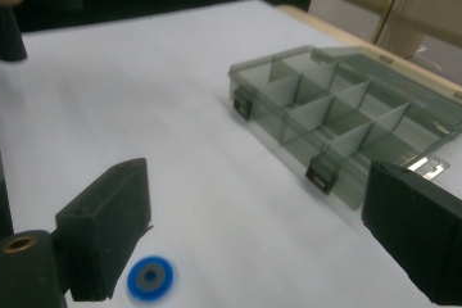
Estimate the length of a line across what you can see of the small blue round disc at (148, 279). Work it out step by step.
Actual size ~ 3.0 cm
Opposite edges: (127, 279), (172, 279)
Size in pixels = 172 - 127 = 45 px
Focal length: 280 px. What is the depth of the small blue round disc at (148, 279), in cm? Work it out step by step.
Distance = focal length * actual size / size in pixels = 280 * 3.0 / 45 = 18.7 cm
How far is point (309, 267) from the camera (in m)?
0.198
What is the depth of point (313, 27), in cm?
51.0
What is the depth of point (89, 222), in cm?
6.0
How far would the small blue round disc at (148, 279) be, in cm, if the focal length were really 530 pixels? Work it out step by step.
Distance = focal length * actual size / size in pixels = 530 * 3.0 / 45 = 35.3 cm
